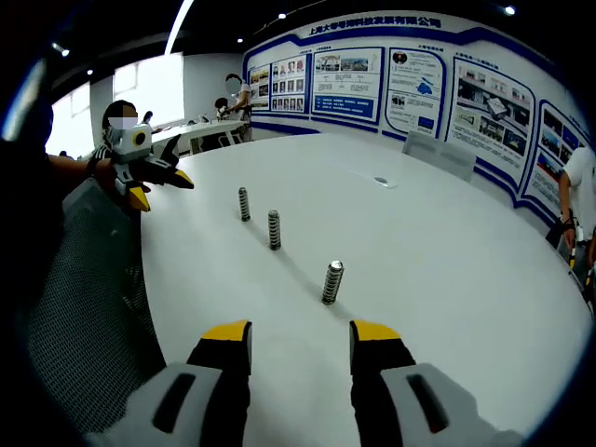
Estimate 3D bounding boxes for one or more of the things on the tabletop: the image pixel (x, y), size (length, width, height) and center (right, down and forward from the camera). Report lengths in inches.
- metal spring: [335, 270]; [0.6, 0.4, 2.3]; [1.3, 2.5, 7.5] in

